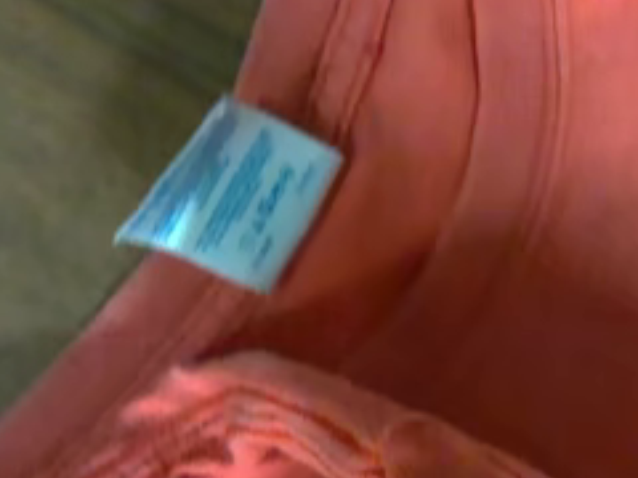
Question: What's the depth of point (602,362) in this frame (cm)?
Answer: 20.1 centimeters

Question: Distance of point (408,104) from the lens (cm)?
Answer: 19.1 centimeters

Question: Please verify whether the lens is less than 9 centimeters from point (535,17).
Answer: no

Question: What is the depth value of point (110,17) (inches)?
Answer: 7.3 inches

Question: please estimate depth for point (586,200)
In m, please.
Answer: 0.196 meters

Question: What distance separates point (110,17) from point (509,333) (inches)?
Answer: 4.2 inches

